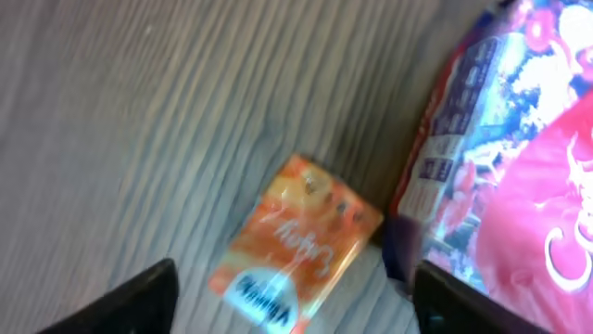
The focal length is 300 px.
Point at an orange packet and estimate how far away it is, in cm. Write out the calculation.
Location: (296, 242)
Edge pixels: (244, 317), (341, 181)
Size in the image = √((341 − 244)² + (317 − 181)²) = 167 px
Real size ≈ 7.4 cm
Distance from the camera = focal length × real size / size in the image = 300 × 7.4 / 167 = 13.3 cm
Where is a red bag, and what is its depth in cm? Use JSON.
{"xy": [519, 167], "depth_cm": 10.2}
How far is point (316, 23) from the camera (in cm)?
16.1
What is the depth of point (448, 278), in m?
0.078
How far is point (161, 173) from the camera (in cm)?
16.4
